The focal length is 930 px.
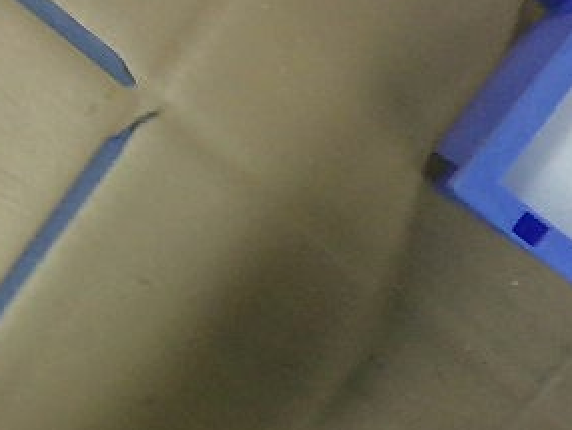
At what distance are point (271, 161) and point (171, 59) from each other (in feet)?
0.178

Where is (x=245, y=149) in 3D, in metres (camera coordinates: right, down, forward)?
(-0.016, -0.025, 0.361)

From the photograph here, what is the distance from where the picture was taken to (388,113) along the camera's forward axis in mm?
360

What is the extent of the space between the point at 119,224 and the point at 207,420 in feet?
0.289

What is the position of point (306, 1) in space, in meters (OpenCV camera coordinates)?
(0.007, -0.080, 0.355)

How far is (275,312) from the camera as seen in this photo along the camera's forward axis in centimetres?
37.0

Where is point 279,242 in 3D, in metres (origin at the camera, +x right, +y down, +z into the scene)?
(-0.002, 0.011, 0.366)

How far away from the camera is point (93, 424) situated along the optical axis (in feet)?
1.231

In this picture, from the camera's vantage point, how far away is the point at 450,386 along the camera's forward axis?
374 millimetres

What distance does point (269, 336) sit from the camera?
37.1 cm

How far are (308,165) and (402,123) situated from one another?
0.039 metres

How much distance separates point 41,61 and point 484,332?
20.3 cm

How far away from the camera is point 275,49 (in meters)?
0.357

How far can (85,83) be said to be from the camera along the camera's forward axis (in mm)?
357

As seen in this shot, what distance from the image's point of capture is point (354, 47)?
1.171 ft

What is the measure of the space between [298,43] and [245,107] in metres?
0.031

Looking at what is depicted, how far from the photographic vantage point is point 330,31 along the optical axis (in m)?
0.356

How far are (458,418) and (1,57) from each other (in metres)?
0.230
